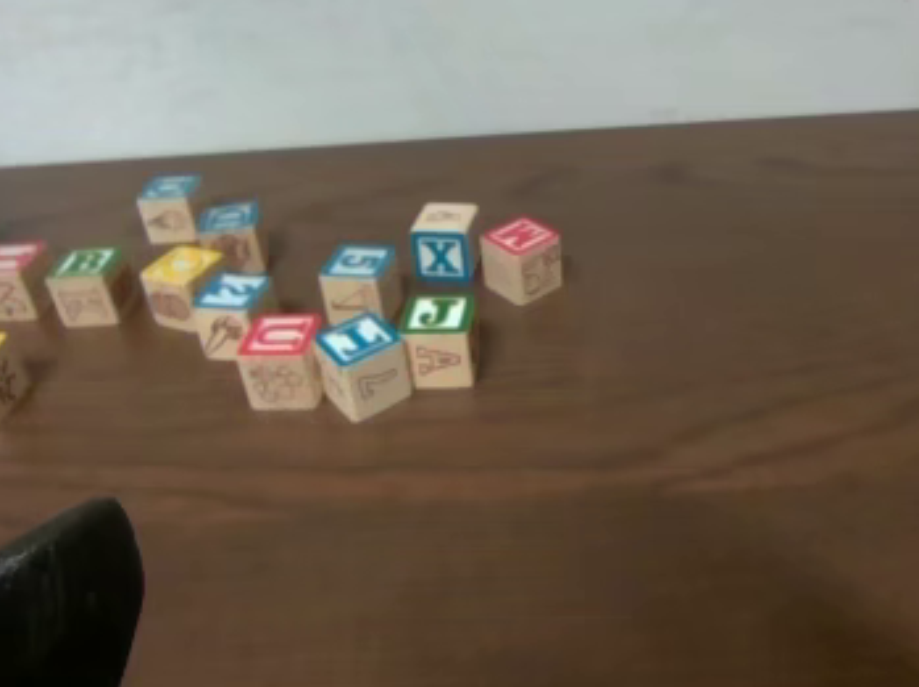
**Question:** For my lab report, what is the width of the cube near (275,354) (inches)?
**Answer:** The breadth of the cube near (275,354) is about 1.3 in.

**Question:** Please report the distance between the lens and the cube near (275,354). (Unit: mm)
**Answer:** In camera coordinates, the cube near (275,354) has a depth of 359 mm.

